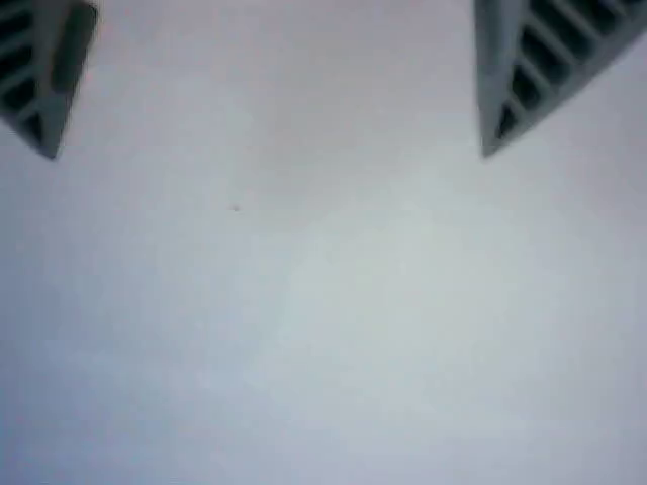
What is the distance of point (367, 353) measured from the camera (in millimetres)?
168
